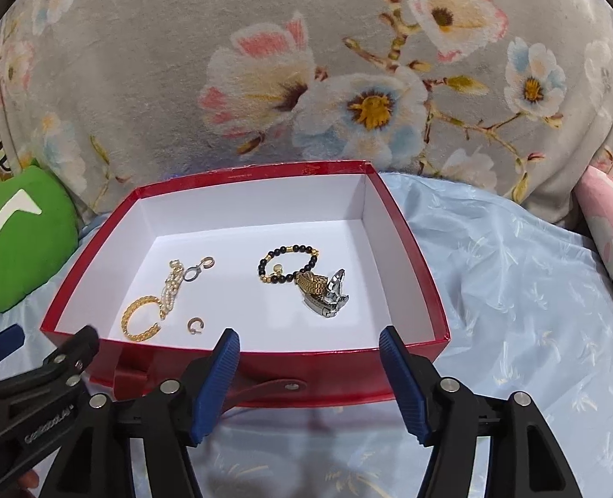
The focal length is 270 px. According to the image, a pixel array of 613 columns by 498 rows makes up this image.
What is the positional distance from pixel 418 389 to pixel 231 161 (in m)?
0.436

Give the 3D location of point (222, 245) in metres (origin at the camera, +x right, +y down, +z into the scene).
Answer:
(-0.113, -0.006, 0.347)

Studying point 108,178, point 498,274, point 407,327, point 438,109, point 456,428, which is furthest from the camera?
point 108,178

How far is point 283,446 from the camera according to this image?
6.28 inches

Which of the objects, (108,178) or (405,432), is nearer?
(405,432)

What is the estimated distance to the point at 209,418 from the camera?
68 millimetres

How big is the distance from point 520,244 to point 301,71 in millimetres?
429

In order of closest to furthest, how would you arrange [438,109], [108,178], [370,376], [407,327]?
[370,376], [407,327], [438,109], [108,178]

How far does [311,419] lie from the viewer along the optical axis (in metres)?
0.178

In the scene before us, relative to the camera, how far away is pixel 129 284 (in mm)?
294

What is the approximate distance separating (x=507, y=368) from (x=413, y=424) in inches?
8.49

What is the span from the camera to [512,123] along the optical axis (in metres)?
0.326

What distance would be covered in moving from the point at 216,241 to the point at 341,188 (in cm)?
18.3

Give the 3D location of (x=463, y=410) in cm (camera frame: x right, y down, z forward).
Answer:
(4.5, 4.5, 5.6)

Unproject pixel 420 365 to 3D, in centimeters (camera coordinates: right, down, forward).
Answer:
(3.9, 3.9, 7.9)

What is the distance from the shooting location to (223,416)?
0.177 meters

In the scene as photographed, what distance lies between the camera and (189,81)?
311mm

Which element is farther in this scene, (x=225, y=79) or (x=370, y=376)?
(x=225, y=79)

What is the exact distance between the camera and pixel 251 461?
0.149 m

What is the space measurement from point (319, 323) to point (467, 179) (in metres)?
0.406

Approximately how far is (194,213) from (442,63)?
0.427 metres

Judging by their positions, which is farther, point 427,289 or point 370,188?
point 370,188

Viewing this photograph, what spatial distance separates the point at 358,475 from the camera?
0.137 meters
